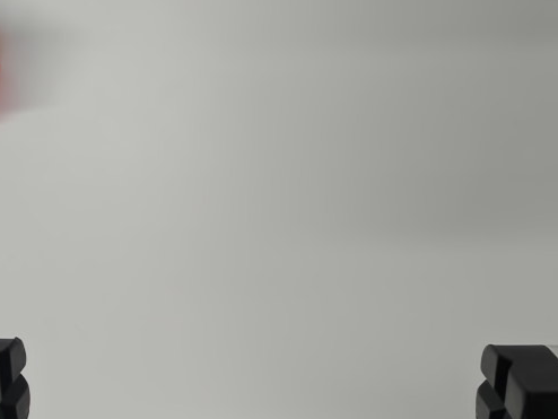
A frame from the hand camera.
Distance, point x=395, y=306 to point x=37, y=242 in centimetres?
29.0 cm
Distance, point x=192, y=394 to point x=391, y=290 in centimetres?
19.1 cm
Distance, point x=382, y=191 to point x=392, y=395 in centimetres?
18.0 cm
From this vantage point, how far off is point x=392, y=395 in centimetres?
48.8 cm
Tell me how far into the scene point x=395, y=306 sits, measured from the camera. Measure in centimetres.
46.4 cm
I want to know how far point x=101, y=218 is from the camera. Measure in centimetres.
44.5 cm
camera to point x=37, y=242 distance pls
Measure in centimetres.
45.1 cm
